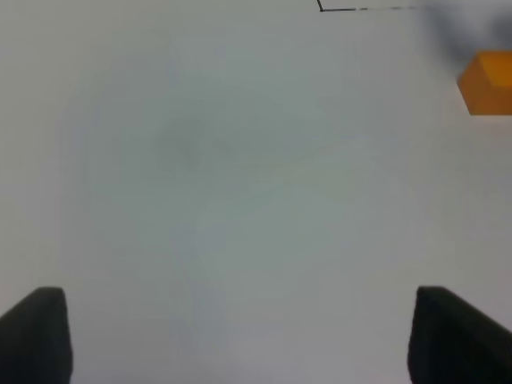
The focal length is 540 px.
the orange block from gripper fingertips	38 cm
